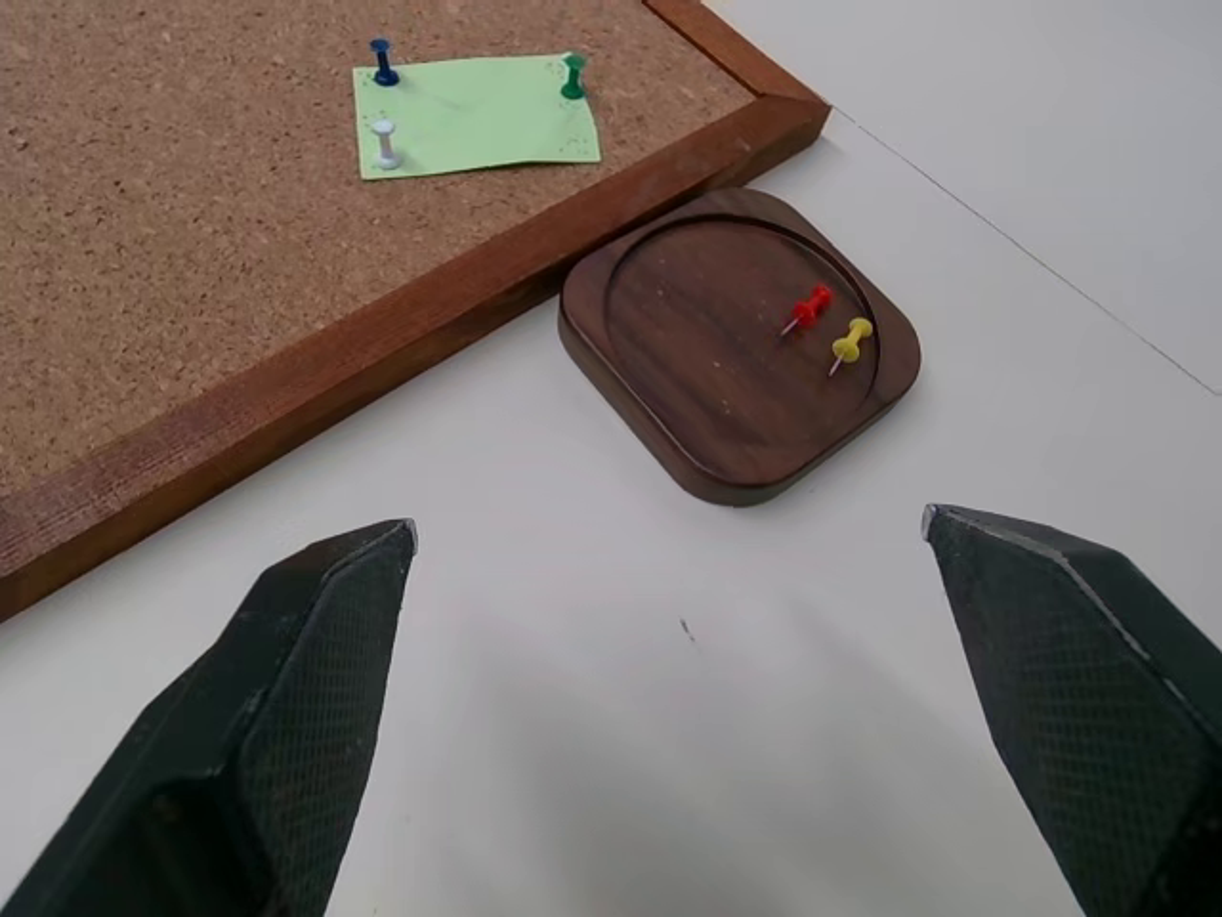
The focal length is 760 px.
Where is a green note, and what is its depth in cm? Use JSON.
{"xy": [478, 113], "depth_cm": 23.6}
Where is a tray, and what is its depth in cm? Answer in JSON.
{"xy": [739, 342], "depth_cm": 21.3}
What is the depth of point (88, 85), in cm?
22.3
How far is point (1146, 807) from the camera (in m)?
0.062
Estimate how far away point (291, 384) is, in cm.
18.6
